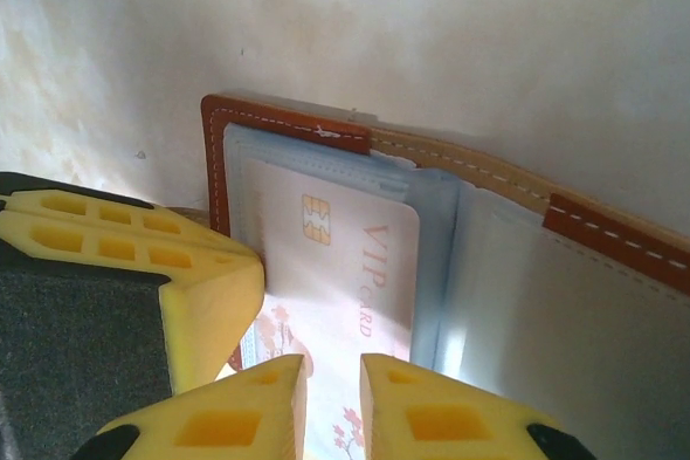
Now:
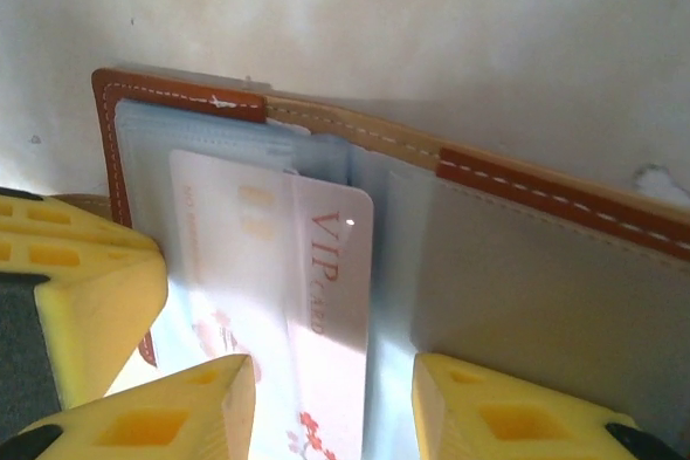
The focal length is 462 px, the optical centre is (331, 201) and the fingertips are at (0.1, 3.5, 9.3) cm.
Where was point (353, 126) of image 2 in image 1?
[463, 162]
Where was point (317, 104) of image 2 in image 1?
[425, 139]
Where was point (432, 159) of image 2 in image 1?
[542, 203]
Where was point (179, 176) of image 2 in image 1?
[279, 198]
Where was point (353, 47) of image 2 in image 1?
[465, 84]
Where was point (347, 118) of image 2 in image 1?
[457, 154]
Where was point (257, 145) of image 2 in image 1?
[363, 176]
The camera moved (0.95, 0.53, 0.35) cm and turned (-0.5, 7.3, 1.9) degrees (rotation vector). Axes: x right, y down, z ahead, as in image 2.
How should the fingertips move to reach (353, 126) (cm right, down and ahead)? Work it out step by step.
In image 1: (463, 162)
Lens distortion: small
Corrected for the turn = (463, 162) rotated by (0.5, -7.3, -1.9) degrees = (400, 156)
Shift in x = 400 − 353 = 47 px
Pixels from centre = 400 − 331 = 69 px
Depth = (focal length × move right − pixels from centre × move ahead) / shift = (462 × 0.95 − 69 × 0.35) / 47 = (438.9 − 24.15) / 47 = 414.75 / 47 = 8.8 cm
Right of the camera = (x − centre x) × depth / focal length = (353 − 331) × 8.8 / 462 = 0.4 cm
Down from the camera = (y − centre y) × depth / focal length = (126 − 201) × 8.8 / 462 = -1.4 cm
Offset = (right, down, depth) − fingertips = (0.4, -1.4, 8.8) − (0.1, 3.5, 9.3) = (0.3, -4.9, -0.5) cm
If I closed now, would that point be between the fingertips? no
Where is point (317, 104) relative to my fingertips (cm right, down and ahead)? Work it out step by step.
In image 1: (425, 139)
Lens distortion: small
Corrected for the turn = (425, 139) rotated by (0.5, -7.3, -1.9) degrees = (363, 134)
Shift in x = 363 − 317 = 46 px
Pixels from centre = 363 − 331 = 32 px
Depth = (focal length × move right − pixels from centre × move ahead) / shift = (462 × 0.95 − 32 × 0.35) / 46 = (438.9 − 11.2) / 46 = 427.7 / 46 = 9.3 cm
Right of the camera = (x − centre x) × depth / focal length = (317 − 331) × 9.3 / 462 = -0.3 cm
Down from the camera = (y − centre y) × depth / focal length = (104 − 201) × 9.3 / 462 = -2.0 cm
Offset = (right, down, depth) − fingertips = (-0.3, -2.0, 9.3) − (0.1, 3.5, 9.3) = (-0.4, -5.5, 0.0) cm
If I closed now, would that point be between the fingertips? no
